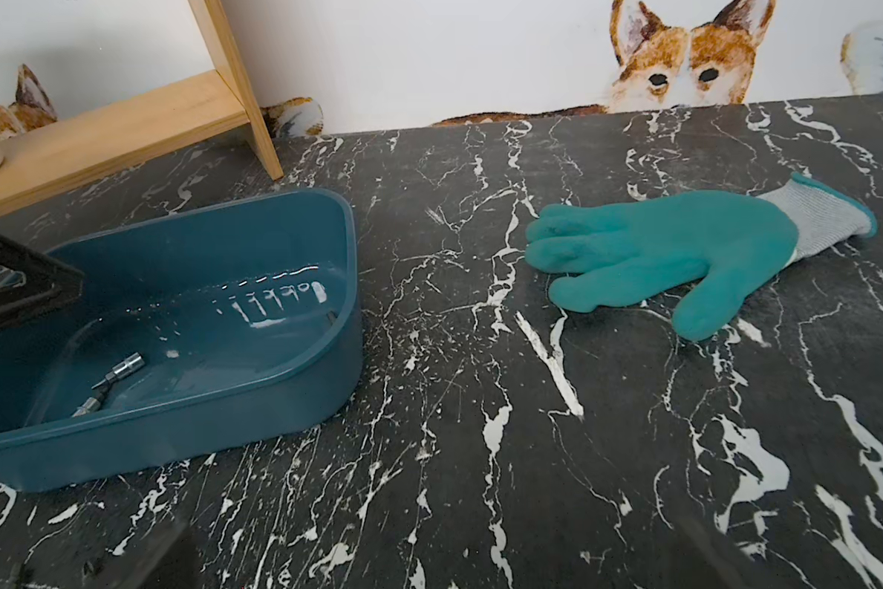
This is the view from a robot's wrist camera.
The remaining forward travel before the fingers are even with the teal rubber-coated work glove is 0.24 m.
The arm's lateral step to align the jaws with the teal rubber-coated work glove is 0.19 m right.
